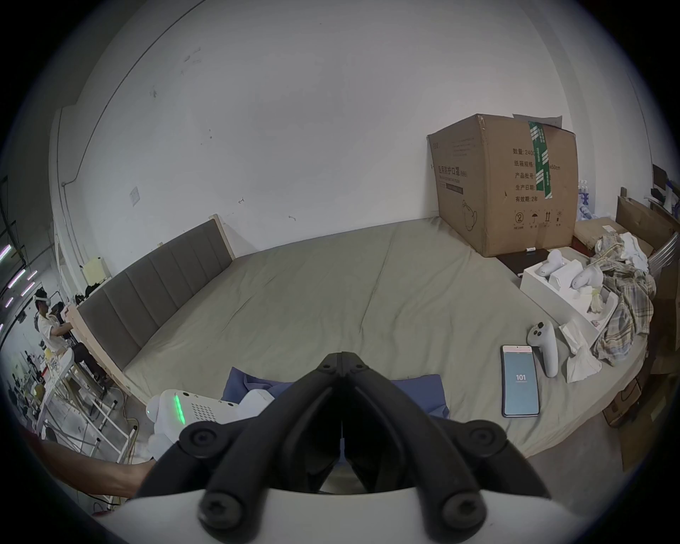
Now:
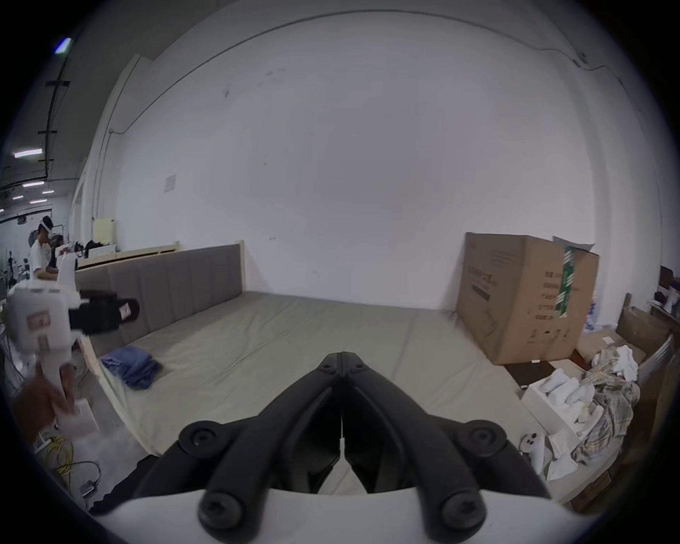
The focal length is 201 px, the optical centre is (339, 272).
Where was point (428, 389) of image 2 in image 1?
[411, 291]
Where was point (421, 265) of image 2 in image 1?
[390, 178]
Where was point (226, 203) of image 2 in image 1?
[190, 188]
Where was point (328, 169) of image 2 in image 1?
[270, 118]
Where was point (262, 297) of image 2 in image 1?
[250, 258]
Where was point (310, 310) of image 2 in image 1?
[293, 253]
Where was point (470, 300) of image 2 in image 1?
[447, 199]
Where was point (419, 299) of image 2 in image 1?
[398, 212]
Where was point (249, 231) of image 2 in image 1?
[219, 203]
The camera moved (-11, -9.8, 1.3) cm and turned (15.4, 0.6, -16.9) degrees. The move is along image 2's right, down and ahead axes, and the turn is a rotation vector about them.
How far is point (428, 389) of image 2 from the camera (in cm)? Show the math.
In image 1: (411, 291)
Lens distortion: too large to triangulate
Depth ≈ 50.7 cm
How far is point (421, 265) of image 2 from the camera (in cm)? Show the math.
In image 1: (390, 178)
Lens distortion: too large to triangulate
Depth ≈ 115.6 cm
